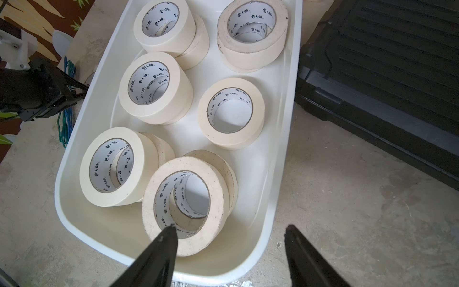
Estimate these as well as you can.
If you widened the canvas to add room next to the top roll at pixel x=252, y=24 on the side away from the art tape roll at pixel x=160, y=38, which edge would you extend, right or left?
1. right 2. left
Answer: 1.
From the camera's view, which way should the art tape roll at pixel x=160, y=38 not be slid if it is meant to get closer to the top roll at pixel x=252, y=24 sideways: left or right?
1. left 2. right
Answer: 1.
